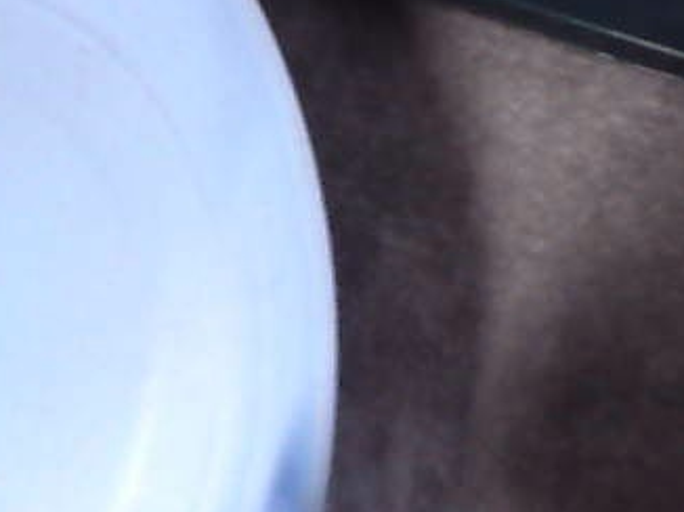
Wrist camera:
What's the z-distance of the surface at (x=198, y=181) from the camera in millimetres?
152 mm
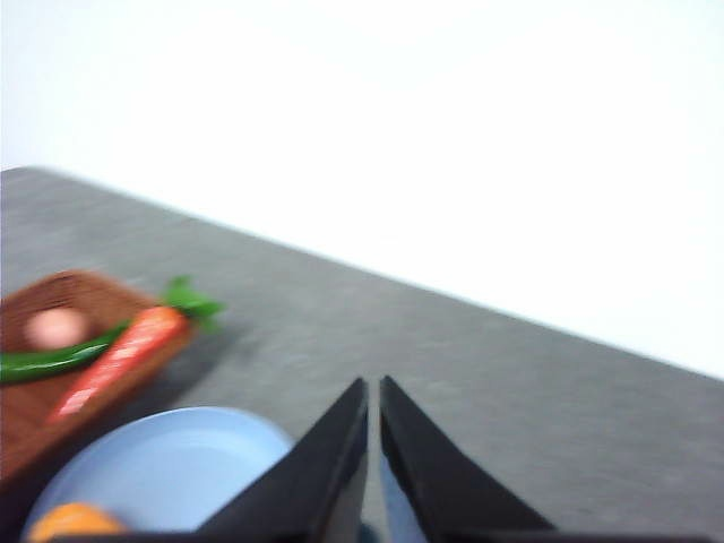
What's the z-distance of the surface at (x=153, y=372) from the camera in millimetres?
490 mm
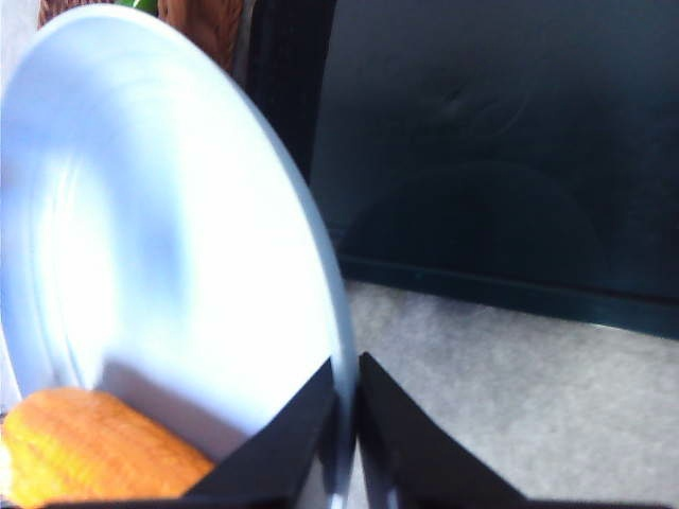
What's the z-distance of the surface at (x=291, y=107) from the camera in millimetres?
264 mm
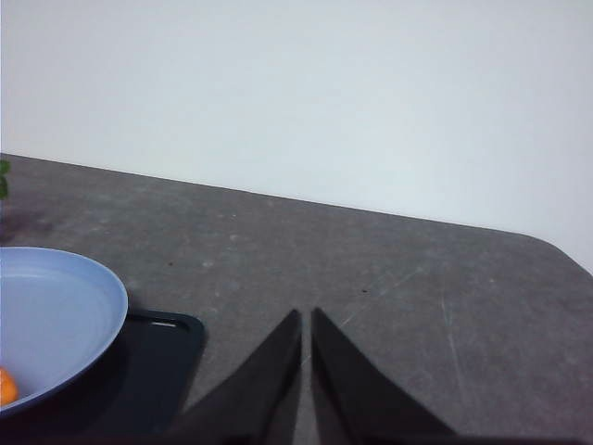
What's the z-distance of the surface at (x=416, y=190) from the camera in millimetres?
725 mm
